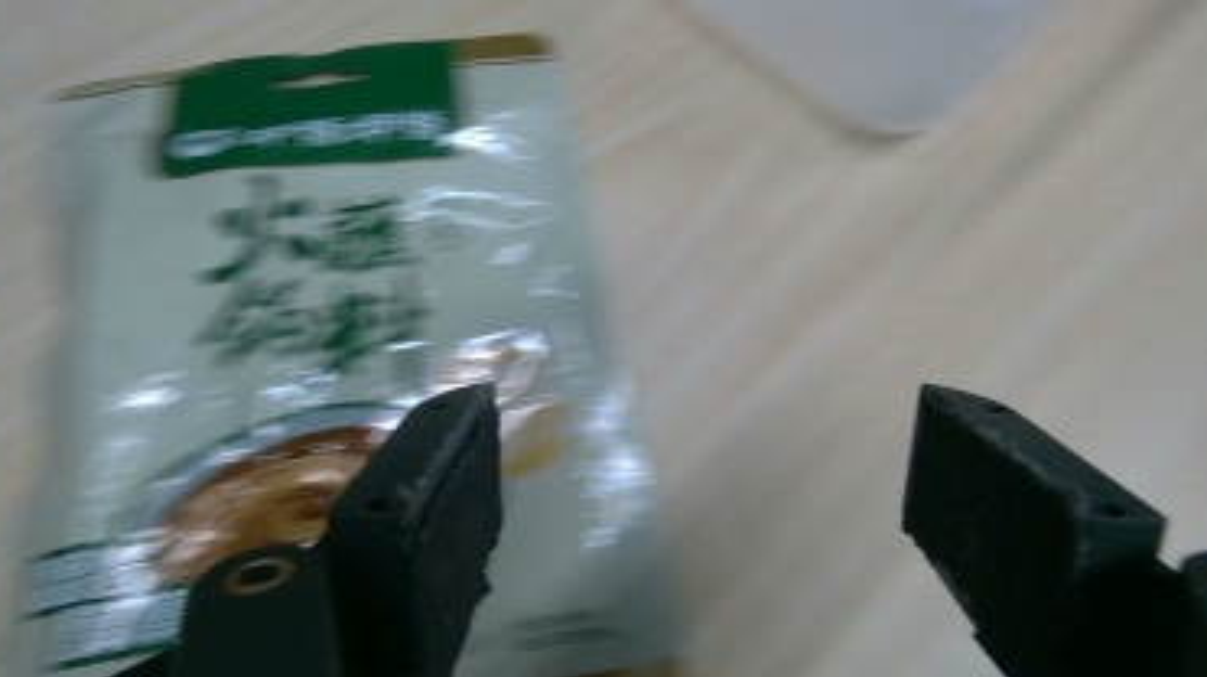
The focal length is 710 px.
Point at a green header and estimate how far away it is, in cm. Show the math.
Pixel: (359, 105)
Edges: (170, 124), (455, 96)
Size in pixels = √((455 − 170)² + (124 − 96)²) = 286 px
Physical size ≈ 7.3 cm
Depth = focal length × physical size ÷ size in pixels = 710 × 7.3 ÷ 286 = 18.1 cm
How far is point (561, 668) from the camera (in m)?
0.136
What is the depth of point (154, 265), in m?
0.167
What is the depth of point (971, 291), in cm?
17.9
